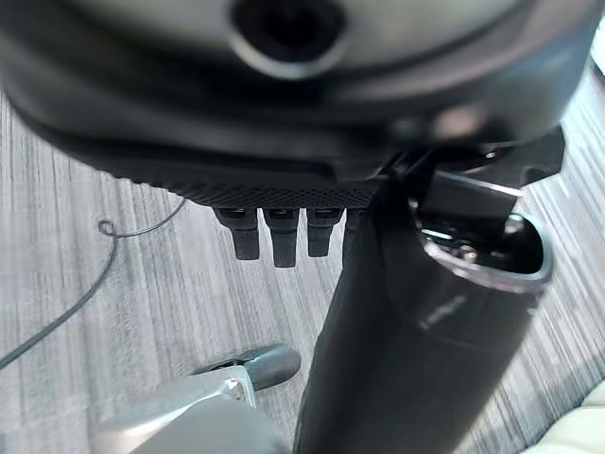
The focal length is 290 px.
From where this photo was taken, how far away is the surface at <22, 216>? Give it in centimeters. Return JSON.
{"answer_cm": 56.2}
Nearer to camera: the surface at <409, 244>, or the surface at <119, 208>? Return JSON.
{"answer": "surface at <409, 244>"}
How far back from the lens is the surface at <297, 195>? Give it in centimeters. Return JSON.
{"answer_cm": 8.4}
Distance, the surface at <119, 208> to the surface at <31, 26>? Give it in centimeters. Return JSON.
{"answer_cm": 67.1}
